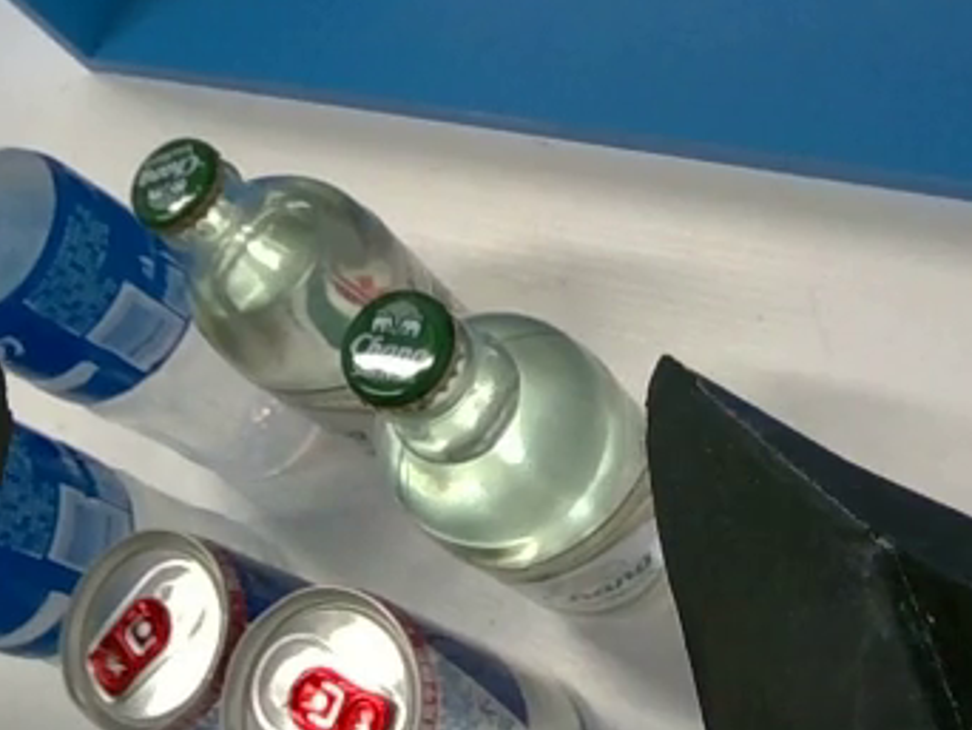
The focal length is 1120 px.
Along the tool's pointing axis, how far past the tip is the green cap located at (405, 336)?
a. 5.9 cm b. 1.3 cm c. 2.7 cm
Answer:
a.
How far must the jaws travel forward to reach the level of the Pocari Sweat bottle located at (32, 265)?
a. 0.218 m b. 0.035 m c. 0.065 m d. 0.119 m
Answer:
d.
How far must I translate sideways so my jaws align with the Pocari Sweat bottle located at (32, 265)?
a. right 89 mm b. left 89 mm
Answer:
b.
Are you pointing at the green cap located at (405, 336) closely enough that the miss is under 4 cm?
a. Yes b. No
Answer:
b.
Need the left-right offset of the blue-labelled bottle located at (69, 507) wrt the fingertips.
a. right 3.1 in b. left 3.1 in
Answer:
b.
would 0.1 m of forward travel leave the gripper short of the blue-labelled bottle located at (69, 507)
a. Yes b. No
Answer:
b.
